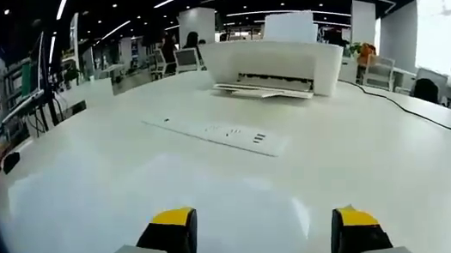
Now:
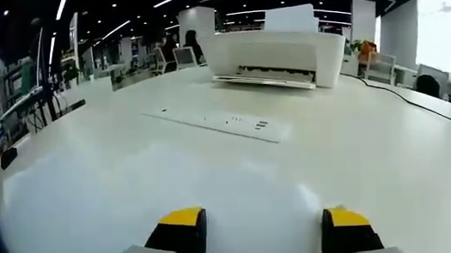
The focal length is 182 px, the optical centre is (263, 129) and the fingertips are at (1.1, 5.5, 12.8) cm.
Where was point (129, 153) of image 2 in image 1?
[129, 162]
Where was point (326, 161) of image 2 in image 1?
[320, 175]
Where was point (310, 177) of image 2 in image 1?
[304, 191]
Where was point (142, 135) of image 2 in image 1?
[142, 144]
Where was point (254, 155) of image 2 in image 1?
[253, 169]
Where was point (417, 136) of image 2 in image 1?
[414, 145]
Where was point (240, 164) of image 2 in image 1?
[239, 177]
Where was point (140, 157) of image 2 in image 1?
[139, 167]
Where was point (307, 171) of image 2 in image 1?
[304, 184]
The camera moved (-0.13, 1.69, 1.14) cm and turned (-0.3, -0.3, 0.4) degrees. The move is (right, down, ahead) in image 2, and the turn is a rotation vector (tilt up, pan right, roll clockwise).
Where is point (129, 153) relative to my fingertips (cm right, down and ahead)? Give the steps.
In image 1: (129, 162)
Lens distortion: too large to triangulate
Depth by eye ≈ 18.5 cm
Right of the camera ≈ -17.2 cm
Down from the camera ≈ 3.0 cm
Offset = (right, down, depth) - fingertips = (-17.2, 3.0, 18.5) - (1.1, 5.5, 12.8) = (-18.3, -2.5, 5.7) cm
Would the fingertips close on that exact spot? no
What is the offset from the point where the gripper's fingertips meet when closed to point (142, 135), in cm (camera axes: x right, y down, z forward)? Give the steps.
In image 1: (142, 144)
Lens distortion: too large to triangulate
Depth by eye ≈ 22.8 cm
Right of the camera ≈ -18.1 cm
Down from the camera ≈ 0.8 cm
Offset = (right, down, depth) - fingertips = (-18.1, 0.8, 22.8) - (1.1, 5.5, 12.8) = (-19.2, -4.7, 10.0) cm
Would the fingertips close on that exact spot? no
